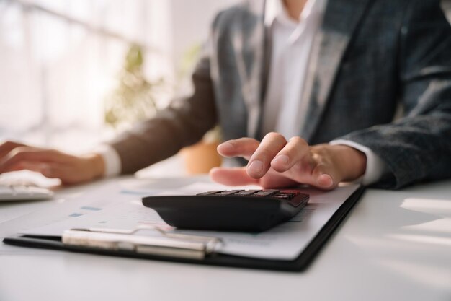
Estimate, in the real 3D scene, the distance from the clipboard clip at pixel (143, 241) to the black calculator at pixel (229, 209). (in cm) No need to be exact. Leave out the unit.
7

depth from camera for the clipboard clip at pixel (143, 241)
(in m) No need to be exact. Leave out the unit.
0.48

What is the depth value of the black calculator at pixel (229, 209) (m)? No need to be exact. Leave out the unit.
0.49

